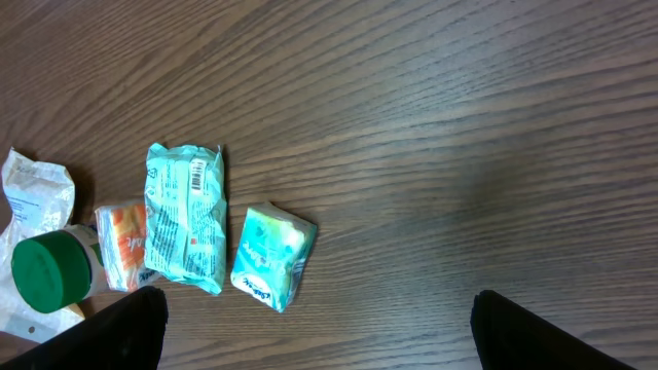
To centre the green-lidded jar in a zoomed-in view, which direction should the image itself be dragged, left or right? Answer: right
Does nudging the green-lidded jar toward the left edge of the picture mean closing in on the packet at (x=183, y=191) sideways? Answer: no
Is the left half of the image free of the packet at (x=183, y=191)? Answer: no
